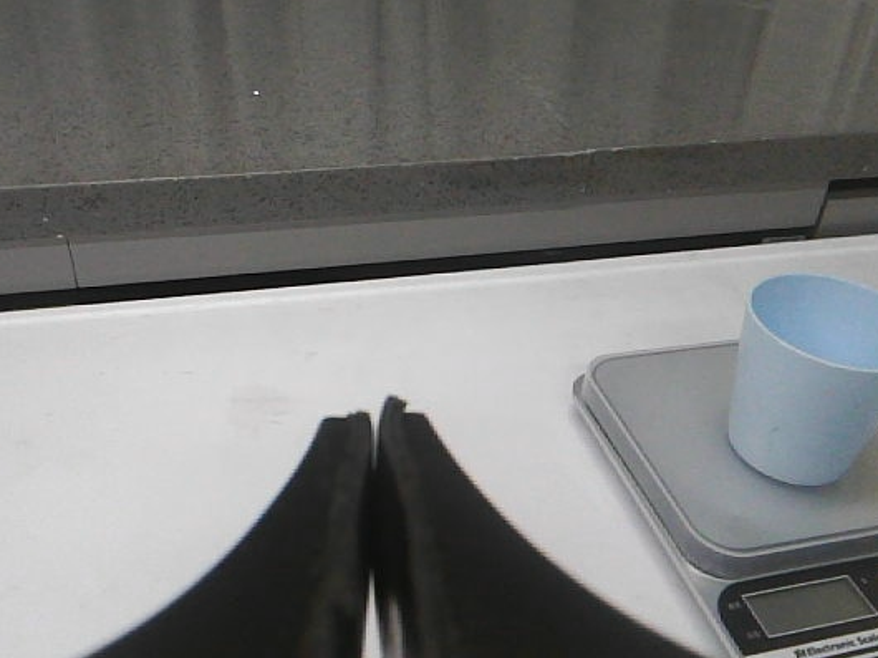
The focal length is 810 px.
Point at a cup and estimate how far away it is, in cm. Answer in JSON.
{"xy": [810, 377], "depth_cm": 34.7}
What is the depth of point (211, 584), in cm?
7.4
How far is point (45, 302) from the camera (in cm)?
58.8
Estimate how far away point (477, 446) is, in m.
0.469
